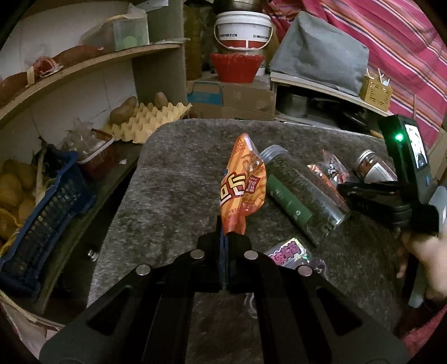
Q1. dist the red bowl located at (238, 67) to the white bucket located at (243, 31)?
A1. 273 mm.

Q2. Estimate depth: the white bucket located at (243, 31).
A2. 602 mm.

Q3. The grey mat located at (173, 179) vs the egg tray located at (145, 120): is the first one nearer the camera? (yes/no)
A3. Yes.

